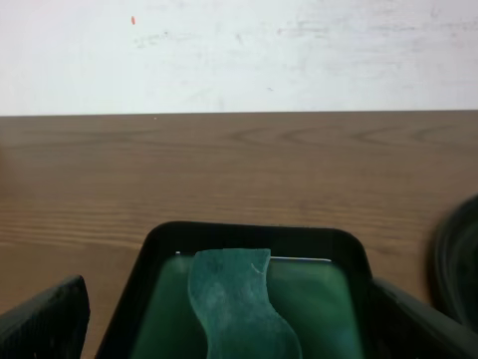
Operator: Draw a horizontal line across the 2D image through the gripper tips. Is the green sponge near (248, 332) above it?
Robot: No.
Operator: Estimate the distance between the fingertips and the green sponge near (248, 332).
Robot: My estimate: 0.151 m.
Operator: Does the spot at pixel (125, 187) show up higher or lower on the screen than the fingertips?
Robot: In the picture, the spot at pixel (125, 187) appears higher than the fingertips.
